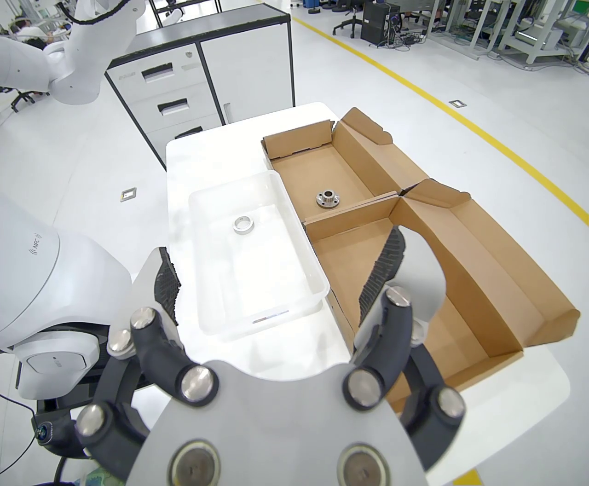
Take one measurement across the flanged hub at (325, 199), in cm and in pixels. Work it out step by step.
True size ≈ 5.7 cm
Endpoints: (316, 199), (339, 199)
Size in pixels = 339 - 316 = 23 px
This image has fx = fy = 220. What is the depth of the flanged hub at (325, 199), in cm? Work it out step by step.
Depth = focal length × true size / size in pixels = 220 × 5.7 / 23 = 54.5 cm
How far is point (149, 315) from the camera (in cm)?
7.9
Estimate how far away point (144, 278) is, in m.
0.10
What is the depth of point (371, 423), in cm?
5.2
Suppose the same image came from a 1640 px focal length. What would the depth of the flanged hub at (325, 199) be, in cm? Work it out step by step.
Depth = focal length × true size / size in pixels = 1640 × 5.7 / 23 = 406.4 cm
